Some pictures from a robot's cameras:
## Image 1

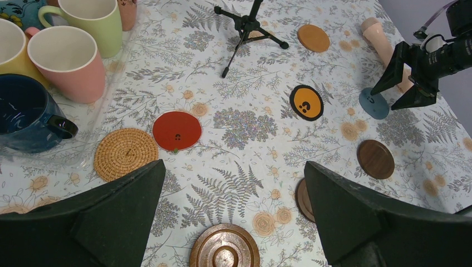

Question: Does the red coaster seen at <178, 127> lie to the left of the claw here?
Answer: Yes.

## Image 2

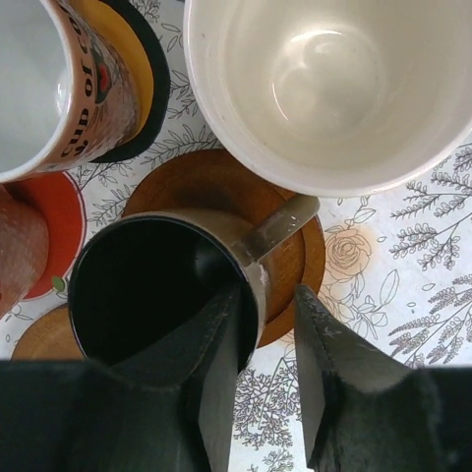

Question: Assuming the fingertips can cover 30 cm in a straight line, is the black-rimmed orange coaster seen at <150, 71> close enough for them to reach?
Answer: Yes.

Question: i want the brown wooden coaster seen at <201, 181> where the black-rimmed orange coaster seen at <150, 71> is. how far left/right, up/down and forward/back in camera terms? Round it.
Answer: Left 3 cm; up 5 cm; back 0 cm.

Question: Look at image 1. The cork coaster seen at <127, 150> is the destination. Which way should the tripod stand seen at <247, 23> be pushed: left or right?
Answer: Left.

